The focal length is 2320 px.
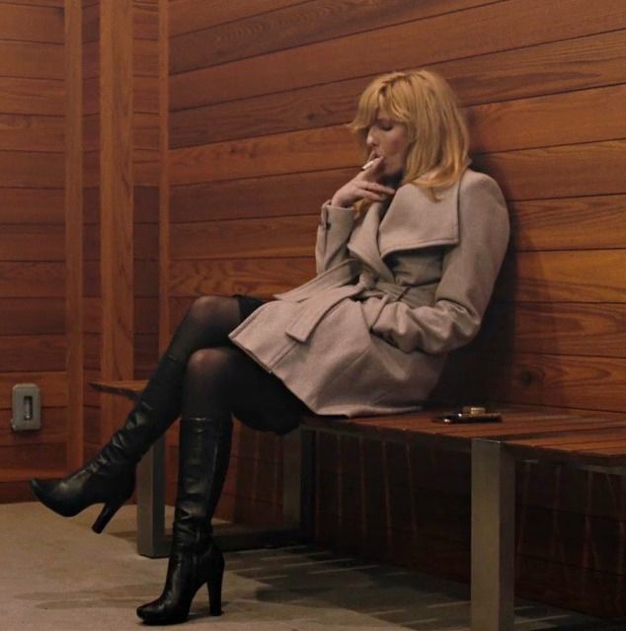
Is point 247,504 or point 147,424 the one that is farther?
point 247,504

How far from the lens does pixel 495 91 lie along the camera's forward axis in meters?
4.80

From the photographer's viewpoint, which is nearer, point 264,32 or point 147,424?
point 147,424

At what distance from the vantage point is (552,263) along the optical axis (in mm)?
4608

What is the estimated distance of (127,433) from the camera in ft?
15.3

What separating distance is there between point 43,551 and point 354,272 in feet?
3.55

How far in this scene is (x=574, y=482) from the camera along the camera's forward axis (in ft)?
14.8

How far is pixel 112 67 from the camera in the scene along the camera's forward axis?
6.51 meters

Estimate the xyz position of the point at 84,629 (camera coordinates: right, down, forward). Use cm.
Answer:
(-42, 58, 427)

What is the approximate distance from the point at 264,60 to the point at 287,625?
1.94 meters

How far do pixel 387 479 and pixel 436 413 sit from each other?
70 cm

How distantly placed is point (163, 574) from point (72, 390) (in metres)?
1.74

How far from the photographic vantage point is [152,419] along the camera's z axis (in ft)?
15.4

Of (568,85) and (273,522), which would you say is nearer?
(568,85)

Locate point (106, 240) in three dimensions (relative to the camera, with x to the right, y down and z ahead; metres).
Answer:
(-0.58, -0.21, 6.52)

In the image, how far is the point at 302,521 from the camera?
18.7 feet

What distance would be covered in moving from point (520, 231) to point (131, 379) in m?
2.06

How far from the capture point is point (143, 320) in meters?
6.54

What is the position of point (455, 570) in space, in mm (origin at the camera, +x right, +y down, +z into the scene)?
(307, 548, 4982)

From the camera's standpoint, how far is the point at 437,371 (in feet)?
15.6

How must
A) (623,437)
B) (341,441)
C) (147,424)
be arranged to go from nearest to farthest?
1. (623,437)
2. (147,424)
3. (341,441)

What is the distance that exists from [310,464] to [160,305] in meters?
1.01

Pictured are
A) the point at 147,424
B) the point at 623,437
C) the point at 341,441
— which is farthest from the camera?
the point at 341,441
